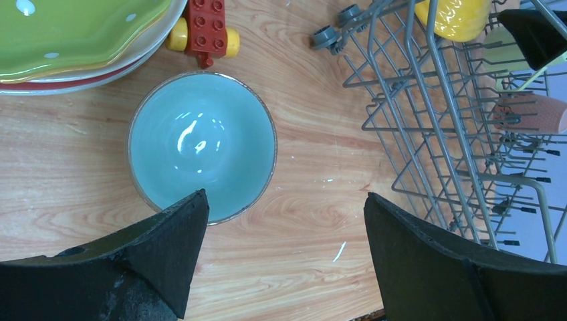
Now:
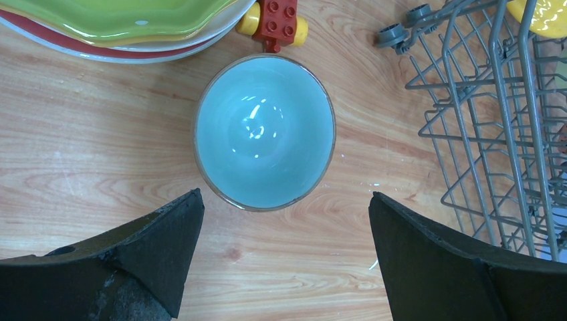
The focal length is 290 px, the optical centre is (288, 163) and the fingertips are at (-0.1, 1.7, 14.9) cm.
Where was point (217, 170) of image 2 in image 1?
[160, 189]
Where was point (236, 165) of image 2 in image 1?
[180, 182]
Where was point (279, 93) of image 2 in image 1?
[216, 106]
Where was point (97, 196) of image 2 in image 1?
[35, 232]
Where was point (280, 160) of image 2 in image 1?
[225, 172]
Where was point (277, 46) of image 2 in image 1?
[209, 60]
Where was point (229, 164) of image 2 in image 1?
[172, 182]
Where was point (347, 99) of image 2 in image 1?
[290, 102]
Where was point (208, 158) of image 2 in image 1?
[149, 178]
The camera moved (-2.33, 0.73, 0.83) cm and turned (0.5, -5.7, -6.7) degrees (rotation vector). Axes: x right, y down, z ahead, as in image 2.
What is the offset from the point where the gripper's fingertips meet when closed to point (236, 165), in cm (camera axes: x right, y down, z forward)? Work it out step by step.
In image 1: (180, 182)
Lens distortion: small
Without the rotation = (180, 182) rotated by (-0.5, 5.7, 6.7) degrees = (210, 173)
Parallax in x = 210 - 236 = -26 px
Pixels from centre = 210 - 288 = -78 px
Depth = (focal length * move right - pixels from centre * move ahead) / parallax = (290 * (-2.33) - (-78) * 0.83) / (-26) = (-675.7 - (-64.74)) / (-26) = -610.96 / (-26) = 23.5 cm
Right of the camera = (x - centre x) * depth / focal length = (236 - 288) * 23.5 / 290 = -4.2 cm
Down from the camera = (y - centre y) * depth / focal length = (165 - 163) * 23.5 / 290 = 0.2 cm
Offset = (right, down, depth) - fingertips = (-4.2, 0.2, 23.5) - (-0.1, 1.7, 14.9) = (-4.1, -1.5, 8.6) cm
Would closing now pinch that exact spot? no
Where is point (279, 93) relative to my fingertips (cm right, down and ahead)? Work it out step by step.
In image 1: (216, 106)
Lens distortion: small
Without the rotation = (216, 106) rotated by (-0.5, 5.7, 6.7) degrees = (253, 103)
Parallax in x = 253 - 279 = -26 px
Pixels from centre = 253 - 288 = -35 px
Depth = (focal length * move right - pixels from centre * move ahead) / parallax = (290 * (-2.33) - (-35) * 0.83) / (-26) = (-675.7 - (-29.05)) / (-26) = -646.65 / (-26) = 24.9 cm
Right of the camera = (x - centre x) * depth / focal length = (279 - 288) * 24.9 / 290 = -0.8 cm
Down from the camera = (y - centre y) * depth / focal length = (93 - 163) * 24.9 / 290 = -6.0 cm
Offset = (right, down, depth) - fingertips = (-0.8, -6.0, 24.9) - (-0.1, 1.7, 14.9) = (-0.7, -7.7, 10.0) cm
Would closing now pinch that exact spot? no
